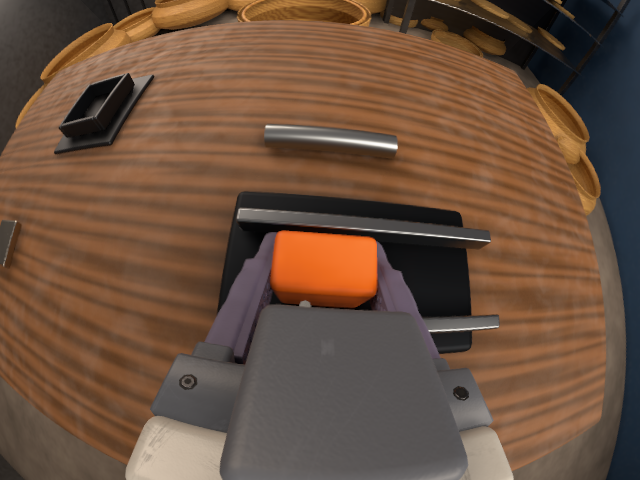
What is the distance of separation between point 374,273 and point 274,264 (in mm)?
46

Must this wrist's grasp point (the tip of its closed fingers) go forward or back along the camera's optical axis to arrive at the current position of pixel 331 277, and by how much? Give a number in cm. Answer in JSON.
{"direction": "back", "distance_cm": 5.1}

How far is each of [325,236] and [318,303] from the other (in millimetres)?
44

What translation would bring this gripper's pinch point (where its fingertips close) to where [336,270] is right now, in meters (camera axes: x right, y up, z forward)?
(0.006, -0.008, -0.050)

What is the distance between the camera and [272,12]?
0.983 meters

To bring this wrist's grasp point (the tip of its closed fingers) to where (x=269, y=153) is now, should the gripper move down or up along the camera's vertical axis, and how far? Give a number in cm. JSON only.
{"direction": "up", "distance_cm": 9.3}

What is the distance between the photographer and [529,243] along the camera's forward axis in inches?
9.35

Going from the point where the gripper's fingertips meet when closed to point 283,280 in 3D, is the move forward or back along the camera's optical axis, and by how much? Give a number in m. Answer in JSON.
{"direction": "back", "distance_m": 0.053}

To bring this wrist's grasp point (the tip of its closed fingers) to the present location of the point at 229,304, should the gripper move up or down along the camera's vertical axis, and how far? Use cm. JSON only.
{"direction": "down", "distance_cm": 1.9}

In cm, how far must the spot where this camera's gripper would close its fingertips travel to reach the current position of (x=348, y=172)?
11.3

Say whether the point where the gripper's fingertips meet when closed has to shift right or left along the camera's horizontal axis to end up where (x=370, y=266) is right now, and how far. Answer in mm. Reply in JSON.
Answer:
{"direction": "right", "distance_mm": 22}

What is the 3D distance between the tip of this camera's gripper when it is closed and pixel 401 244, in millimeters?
56

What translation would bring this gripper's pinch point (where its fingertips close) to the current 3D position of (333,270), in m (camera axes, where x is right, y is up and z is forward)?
(0.004, -0.008, -0.050)

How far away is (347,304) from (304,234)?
4.9 centimetres

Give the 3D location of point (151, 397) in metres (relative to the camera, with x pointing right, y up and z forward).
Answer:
(-0.145, -0.135, 0.166)

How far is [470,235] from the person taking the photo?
0.165 metres

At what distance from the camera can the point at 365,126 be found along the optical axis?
0.277 meters

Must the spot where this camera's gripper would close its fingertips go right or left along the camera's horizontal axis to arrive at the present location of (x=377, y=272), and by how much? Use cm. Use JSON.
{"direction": "right", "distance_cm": 2.7}

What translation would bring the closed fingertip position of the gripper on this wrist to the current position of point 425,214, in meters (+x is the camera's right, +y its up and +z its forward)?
(0.078, 0.025, 0.020)

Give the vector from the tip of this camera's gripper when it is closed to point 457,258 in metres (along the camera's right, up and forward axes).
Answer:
(0.101, -0.008, 0.009)
